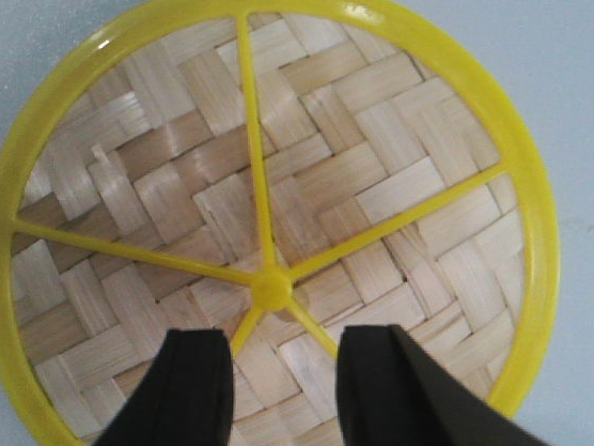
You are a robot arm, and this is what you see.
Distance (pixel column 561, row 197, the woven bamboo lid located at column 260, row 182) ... 13.4 cm
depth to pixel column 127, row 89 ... 18.8 cm
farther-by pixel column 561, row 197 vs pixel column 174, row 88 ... 4.3 cm
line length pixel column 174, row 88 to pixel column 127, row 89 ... 1.7 cm
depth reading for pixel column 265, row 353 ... 18.3 cm
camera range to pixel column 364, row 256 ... 18.4 cm
